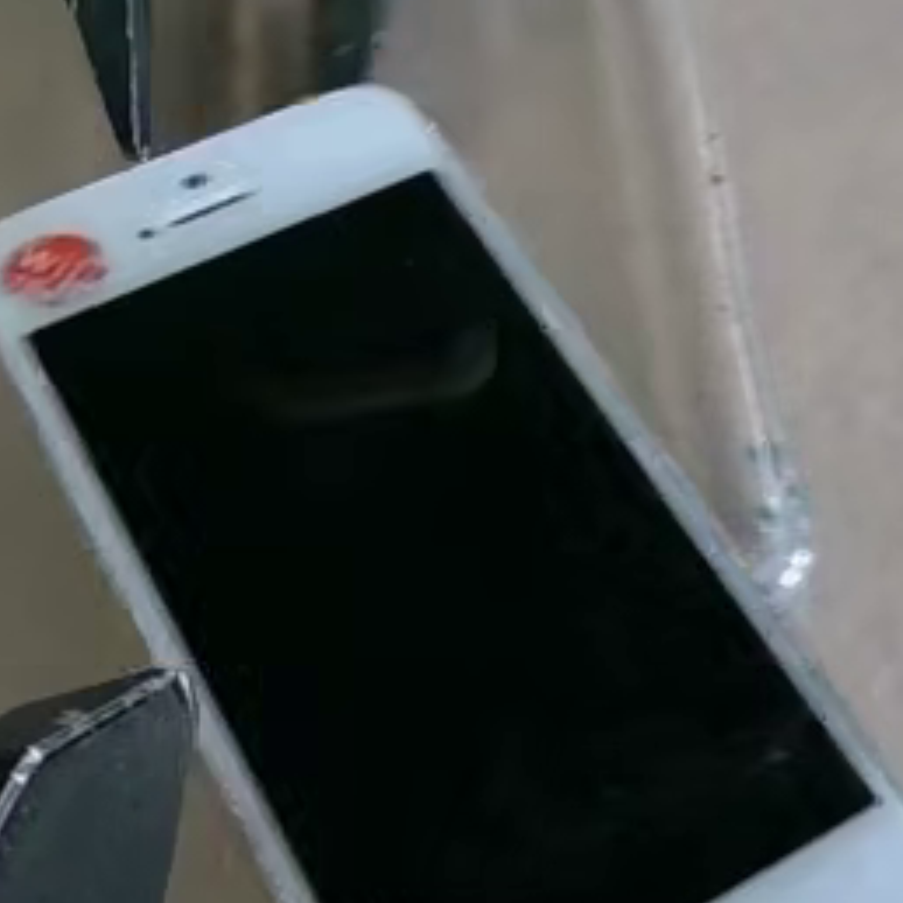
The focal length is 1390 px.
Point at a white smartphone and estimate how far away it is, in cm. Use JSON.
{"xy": [600, 873], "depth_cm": 12.0}
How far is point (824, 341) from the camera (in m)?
0.169
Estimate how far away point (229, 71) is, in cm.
18.2
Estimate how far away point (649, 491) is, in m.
0.138
